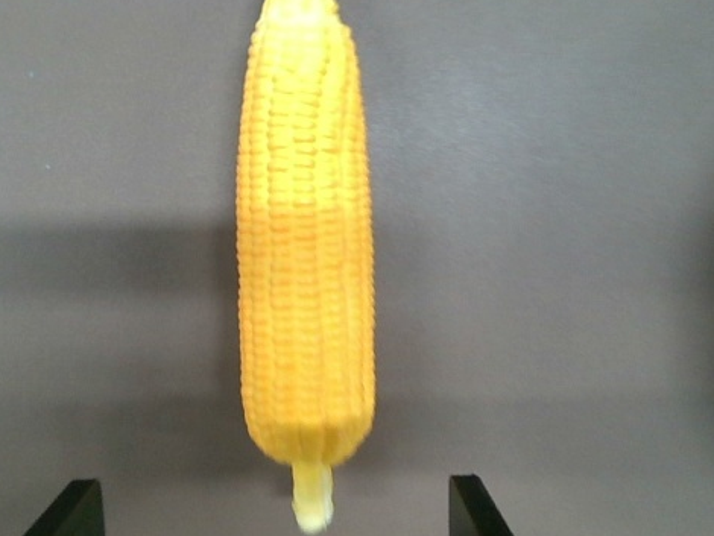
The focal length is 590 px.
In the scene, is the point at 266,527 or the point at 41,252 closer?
the point at 41,252

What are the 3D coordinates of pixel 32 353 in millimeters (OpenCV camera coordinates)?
(-129, 34, 225)

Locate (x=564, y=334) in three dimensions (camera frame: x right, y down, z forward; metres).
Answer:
(0.082, 0.027, 0.238)

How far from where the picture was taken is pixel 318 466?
7.76 inches

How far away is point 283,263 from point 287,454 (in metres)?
0.06

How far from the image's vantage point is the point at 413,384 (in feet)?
0.78

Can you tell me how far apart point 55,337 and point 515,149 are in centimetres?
19.4

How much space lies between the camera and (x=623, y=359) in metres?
0.24

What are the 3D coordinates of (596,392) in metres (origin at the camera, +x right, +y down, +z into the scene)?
(0.096, 0.050, 0.242)

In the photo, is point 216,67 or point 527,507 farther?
point 527,507

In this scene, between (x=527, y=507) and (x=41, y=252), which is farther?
(x=527, y=507)

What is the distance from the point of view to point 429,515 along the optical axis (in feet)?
0.80

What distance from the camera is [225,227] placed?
8.81 inches

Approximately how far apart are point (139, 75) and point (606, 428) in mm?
231

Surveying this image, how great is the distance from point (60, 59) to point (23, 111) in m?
0.02

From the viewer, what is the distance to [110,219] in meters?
0.22

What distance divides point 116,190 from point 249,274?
7.3 centimetres

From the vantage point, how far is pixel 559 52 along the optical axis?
0.22m

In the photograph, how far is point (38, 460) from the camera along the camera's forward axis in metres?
0.23

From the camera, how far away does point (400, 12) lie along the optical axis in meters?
0.22

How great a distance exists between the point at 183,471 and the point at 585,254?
0.599 feet
